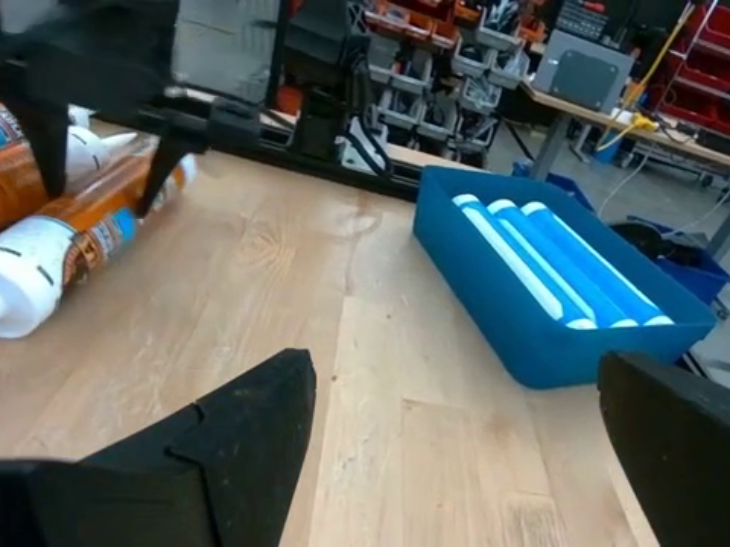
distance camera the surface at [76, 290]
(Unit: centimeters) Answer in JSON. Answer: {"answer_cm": 33.6}
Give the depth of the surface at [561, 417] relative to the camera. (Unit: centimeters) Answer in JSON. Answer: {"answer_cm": 33.6}
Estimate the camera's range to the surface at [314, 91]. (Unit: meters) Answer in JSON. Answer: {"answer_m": 0.520}
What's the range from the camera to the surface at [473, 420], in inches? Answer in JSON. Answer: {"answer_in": 12.5}
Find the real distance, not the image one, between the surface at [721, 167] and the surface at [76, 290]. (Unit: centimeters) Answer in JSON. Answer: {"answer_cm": 240.3}
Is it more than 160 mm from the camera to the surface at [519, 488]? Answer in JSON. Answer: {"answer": true}
